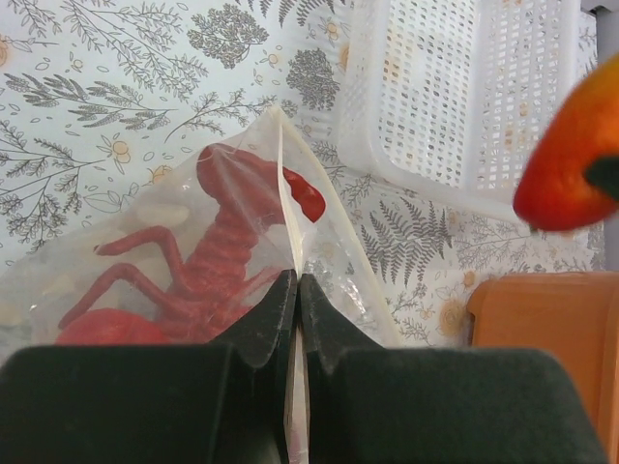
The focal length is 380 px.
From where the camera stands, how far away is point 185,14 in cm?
32.0

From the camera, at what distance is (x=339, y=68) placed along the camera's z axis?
0.39 metres

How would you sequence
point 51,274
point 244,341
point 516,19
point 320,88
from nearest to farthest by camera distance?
point 244,341 → point 51,274 → point 320,88 → point 516,19

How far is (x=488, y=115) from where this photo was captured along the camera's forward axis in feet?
1.52

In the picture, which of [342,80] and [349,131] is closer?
[349,131]

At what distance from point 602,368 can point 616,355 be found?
1.7 cm

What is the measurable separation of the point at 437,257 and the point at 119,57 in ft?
1.24

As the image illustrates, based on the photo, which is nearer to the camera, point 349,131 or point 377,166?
point 377,166

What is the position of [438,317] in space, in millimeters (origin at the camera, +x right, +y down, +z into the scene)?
(161, 97, 445)

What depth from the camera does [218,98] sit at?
0.33 m

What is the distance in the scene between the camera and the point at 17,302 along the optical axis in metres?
0.26

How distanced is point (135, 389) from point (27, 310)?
293mm

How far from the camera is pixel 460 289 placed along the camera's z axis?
0.46 metres

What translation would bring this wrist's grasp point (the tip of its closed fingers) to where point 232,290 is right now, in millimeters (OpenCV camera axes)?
(-44, 18, 101)

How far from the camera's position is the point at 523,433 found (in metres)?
0.03

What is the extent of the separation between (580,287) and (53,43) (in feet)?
1.62

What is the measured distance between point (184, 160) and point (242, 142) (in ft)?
0.17

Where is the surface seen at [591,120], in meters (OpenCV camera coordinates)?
(0.145, -0.058, 0.187)

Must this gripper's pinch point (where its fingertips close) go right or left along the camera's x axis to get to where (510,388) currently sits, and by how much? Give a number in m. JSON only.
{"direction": "right", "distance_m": 0.019}

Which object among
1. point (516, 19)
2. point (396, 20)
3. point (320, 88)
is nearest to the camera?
point (320, 88)

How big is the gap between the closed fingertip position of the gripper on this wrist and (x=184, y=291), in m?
0.14

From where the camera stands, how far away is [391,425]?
30mm

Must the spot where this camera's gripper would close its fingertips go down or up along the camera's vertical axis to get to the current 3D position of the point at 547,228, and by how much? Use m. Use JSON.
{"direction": "up", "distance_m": 0.022}

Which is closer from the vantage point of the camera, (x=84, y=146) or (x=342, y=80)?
(x=84, y=146)

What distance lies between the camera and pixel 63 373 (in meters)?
0.03

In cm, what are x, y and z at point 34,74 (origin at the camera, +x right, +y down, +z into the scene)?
(-19.2, -11.6, 26.9)

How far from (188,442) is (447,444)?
0.065ft
